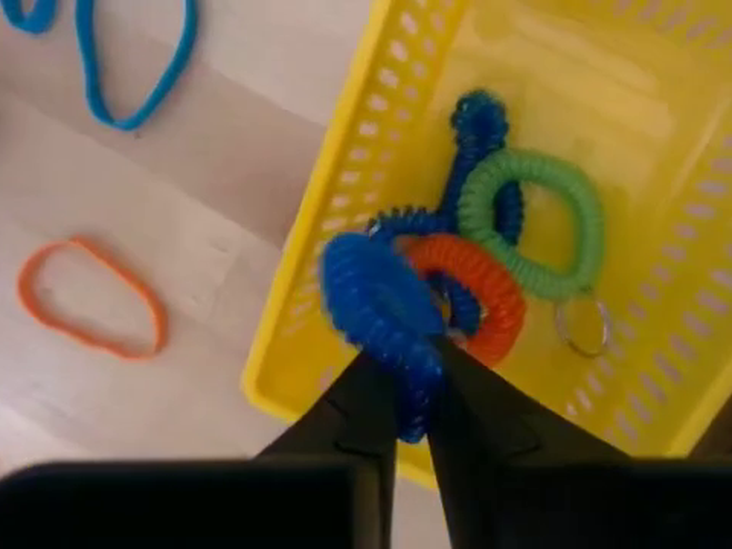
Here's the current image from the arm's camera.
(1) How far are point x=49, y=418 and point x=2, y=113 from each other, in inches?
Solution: About 5.5 inches
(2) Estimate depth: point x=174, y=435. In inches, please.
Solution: About 8.7 inches
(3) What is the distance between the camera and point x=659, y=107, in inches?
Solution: About 6.0 inches
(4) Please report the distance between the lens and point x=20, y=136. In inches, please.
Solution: About 7.9 inches
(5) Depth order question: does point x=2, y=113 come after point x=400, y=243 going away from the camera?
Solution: Yes
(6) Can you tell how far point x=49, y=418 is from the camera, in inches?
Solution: About 9.2 inches
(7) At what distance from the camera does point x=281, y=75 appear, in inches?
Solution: About 6.8 inches
